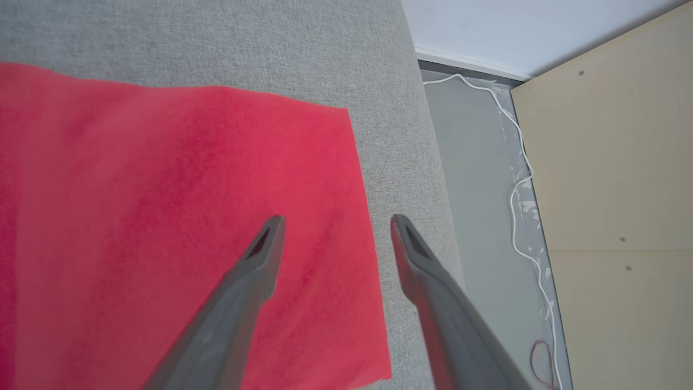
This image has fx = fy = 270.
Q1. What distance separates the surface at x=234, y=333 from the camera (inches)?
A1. 2.5 inches.

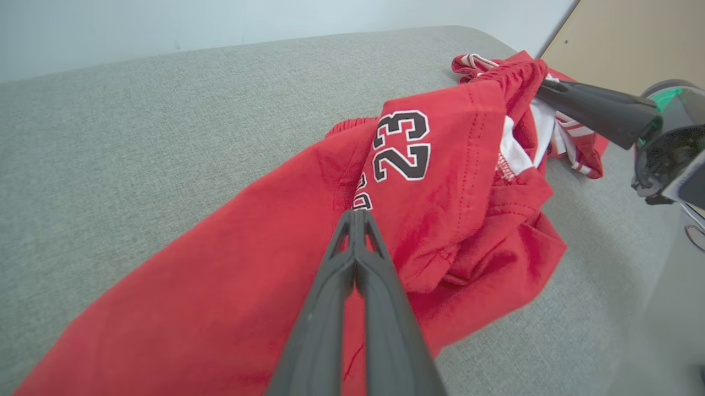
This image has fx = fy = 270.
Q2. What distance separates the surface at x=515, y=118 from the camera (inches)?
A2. 6.1 inches.

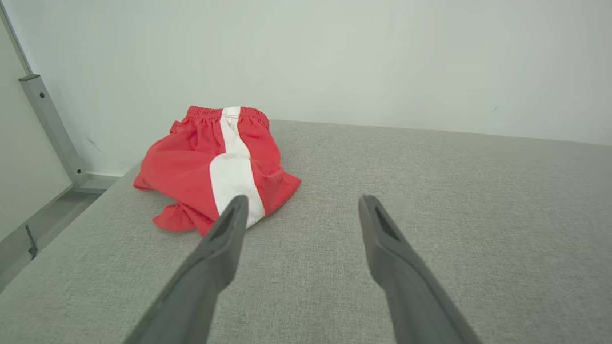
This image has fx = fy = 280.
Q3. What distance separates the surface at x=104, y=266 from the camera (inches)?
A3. 9.0 inches.

